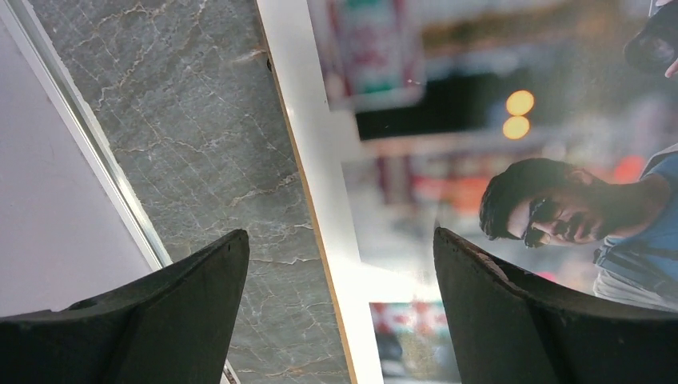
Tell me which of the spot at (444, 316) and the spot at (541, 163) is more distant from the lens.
spot at (444, 316)
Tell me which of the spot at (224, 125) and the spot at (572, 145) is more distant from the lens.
spot at (224, 125)
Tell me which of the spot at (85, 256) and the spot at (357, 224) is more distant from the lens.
spot at (85, 256)
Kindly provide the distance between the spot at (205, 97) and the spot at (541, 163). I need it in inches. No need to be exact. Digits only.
5
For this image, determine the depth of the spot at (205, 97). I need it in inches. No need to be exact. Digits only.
6
